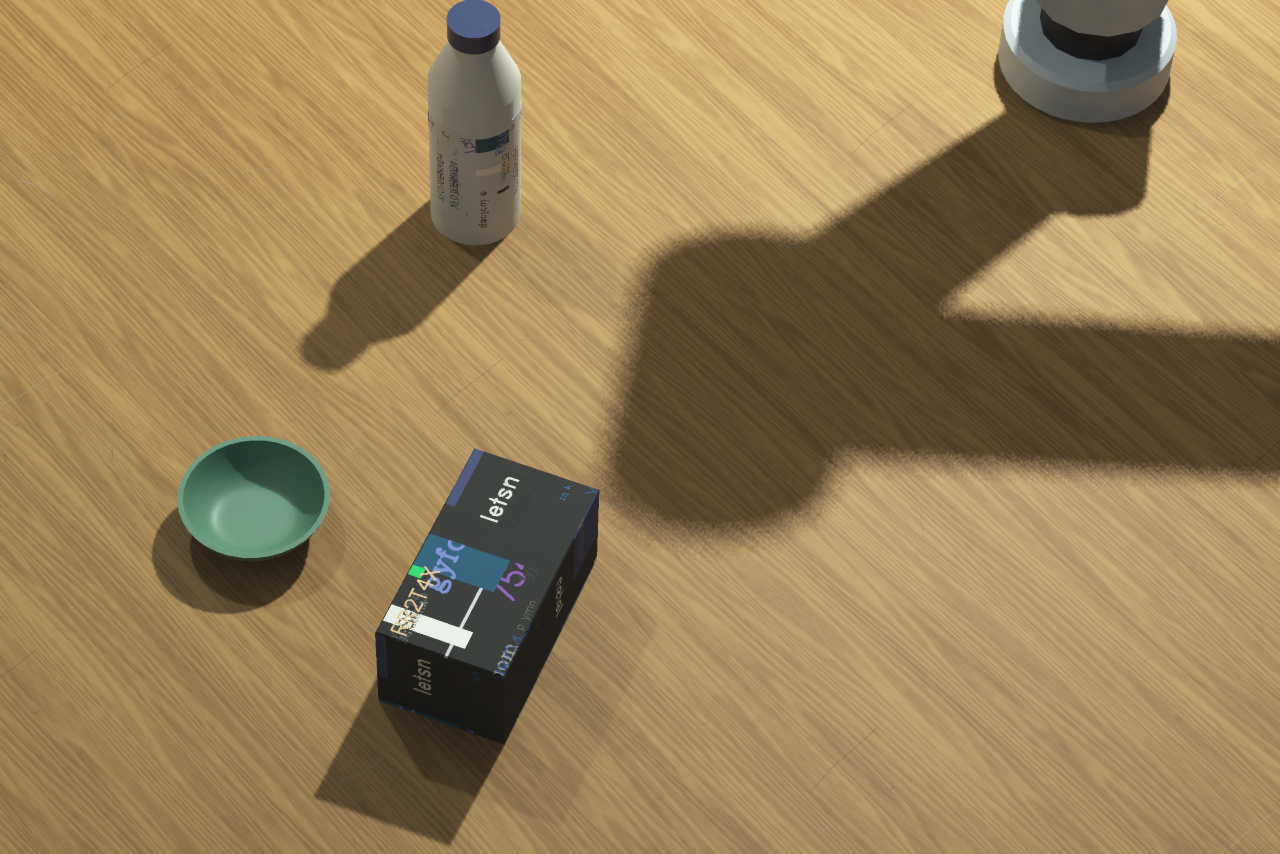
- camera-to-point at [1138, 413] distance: 2.03 m
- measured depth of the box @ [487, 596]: 1.86 m
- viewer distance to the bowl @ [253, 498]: 1.97 m
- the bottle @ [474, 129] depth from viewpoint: 2.02 m
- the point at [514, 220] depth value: 2.10 m
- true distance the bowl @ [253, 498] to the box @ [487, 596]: 0.18 m
